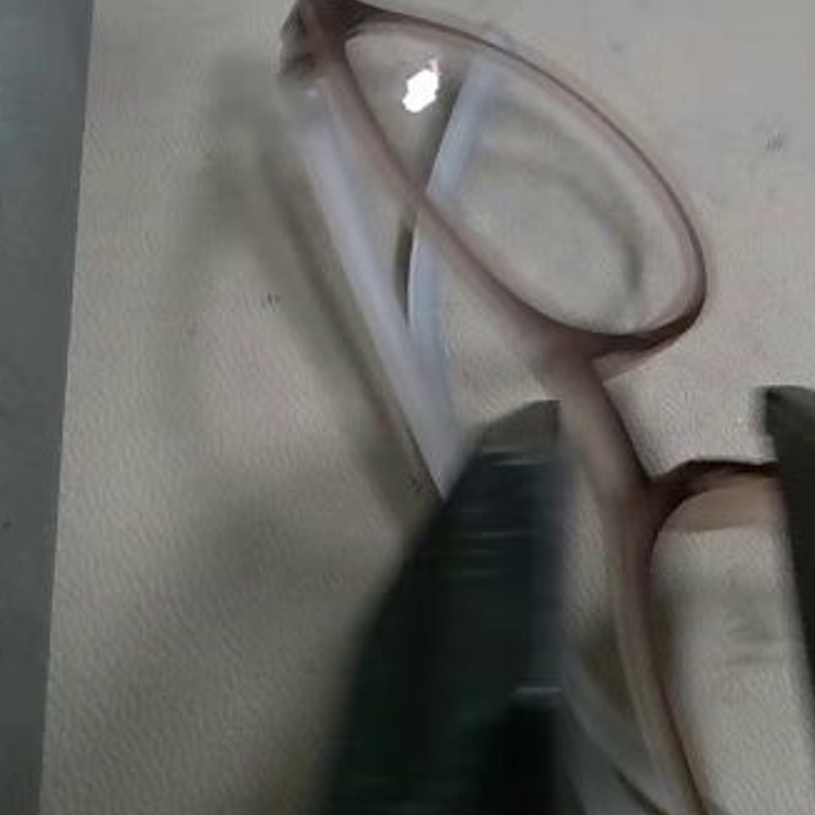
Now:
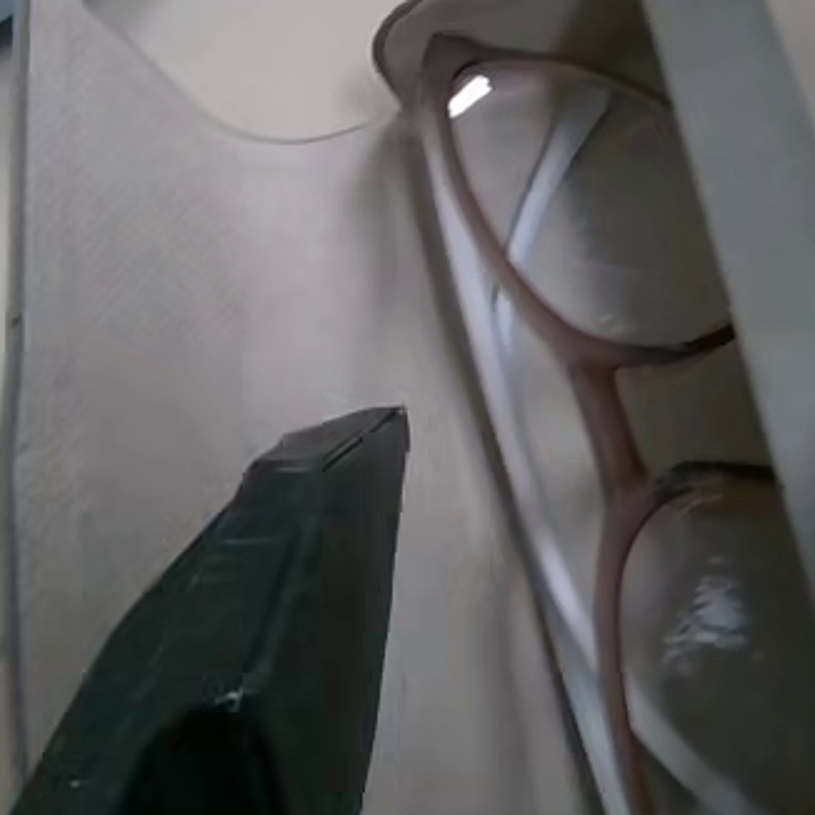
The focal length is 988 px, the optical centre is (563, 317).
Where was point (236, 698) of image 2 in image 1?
on the gripper
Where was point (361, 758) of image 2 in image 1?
on the gripper
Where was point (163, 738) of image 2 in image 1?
on the gripper
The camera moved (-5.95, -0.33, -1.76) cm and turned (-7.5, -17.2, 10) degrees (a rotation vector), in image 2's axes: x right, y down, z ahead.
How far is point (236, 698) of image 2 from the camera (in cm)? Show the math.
In image 1: it moves with the camera, so can't triangulate
Estimated depth ≈ 5.9 cm
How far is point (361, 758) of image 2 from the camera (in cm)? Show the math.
In image 1: it moves with the camera, so can't triangulate
Estimated depth ≈ 8.0 cm
